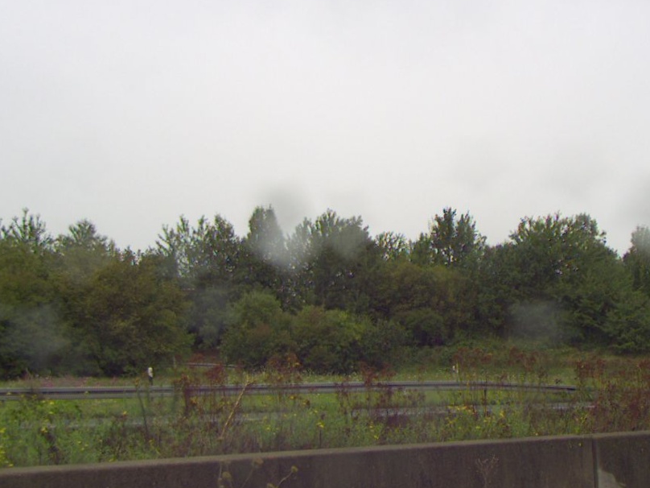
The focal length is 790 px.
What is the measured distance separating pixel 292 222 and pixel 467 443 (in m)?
62.1

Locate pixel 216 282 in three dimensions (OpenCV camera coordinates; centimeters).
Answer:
(-900, 308, 6546)

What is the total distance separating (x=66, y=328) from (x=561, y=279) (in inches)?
1633

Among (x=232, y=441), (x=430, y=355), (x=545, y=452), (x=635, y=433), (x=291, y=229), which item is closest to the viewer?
(x=232, y=441)

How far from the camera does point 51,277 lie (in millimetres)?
33754

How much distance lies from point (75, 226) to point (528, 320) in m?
40.7

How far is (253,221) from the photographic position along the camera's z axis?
68.0 metres

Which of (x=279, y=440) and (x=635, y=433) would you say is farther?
(x=635, y=433)

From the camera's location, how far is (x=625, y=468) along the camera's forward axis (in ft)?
17.8

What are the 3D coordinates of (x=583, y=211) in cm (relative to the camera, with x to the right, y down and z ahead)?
(2206, -258, 6874)

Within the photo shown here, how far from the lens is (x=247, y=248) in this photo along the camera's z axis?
218 feet

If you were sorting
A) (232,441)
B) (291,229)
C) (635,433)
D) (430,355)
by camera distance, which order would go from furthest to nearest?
1. (291,229)
2. (430,355)
3. (635,433)
4. (232,441)

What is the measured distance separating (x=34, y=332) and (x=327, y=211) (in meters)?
36.1

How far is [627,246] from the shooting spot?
6678cm

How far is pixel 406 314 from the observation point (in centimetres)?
6123

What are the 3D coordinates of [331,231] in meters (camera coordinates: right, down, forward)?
(0.46, -0.94, 64.77)

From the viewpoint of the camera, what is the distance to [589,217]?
6791cm

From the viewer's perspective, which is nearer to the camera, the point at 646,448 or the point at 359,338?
the point at 646,448

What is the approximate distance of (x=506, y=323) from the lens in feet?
209

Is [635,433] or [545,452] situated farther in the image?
[635,433]

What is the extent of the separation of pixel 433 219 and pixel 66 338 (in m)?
45.8

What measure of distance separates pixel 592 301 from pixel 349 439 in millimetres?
59730

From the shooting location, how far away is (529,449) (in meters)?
5.10
